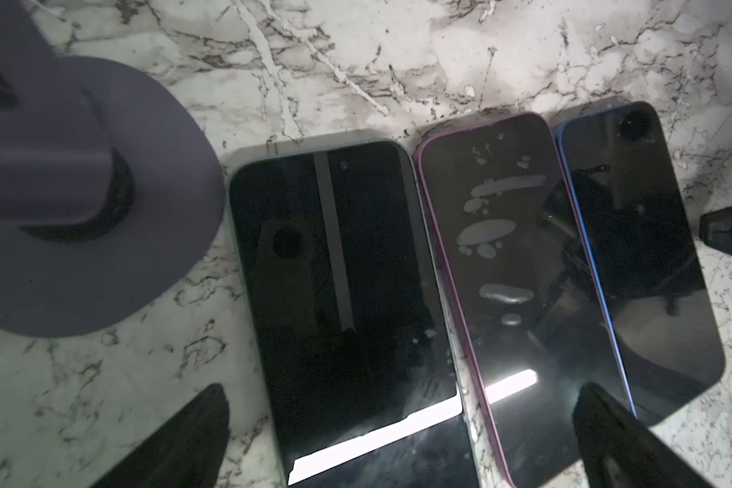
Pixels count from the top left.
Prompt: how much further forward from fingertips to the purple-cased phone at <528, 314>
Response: roughly 5.7 centimetres

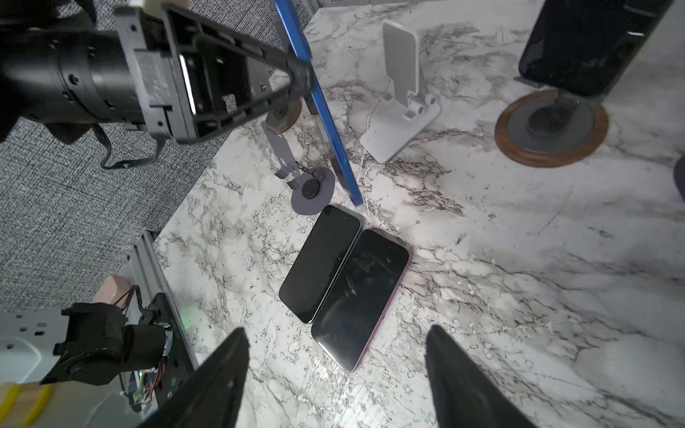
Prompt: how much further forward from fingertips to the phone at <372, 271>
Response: roughly 16.3 centimetres

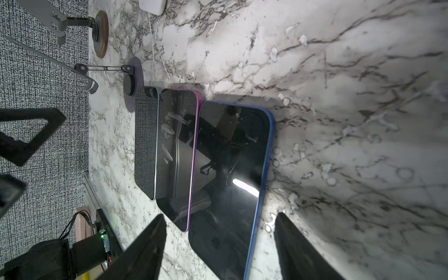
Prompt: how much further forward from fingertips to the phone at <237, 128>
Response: roughly 4.7 centimetres

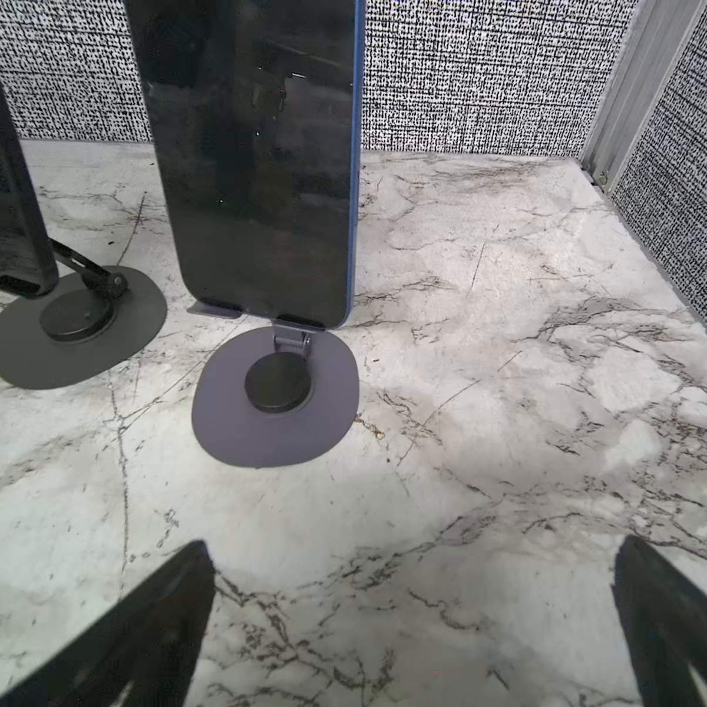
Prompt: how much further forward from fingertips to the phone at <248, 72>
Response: roughly 7.8 centimetres

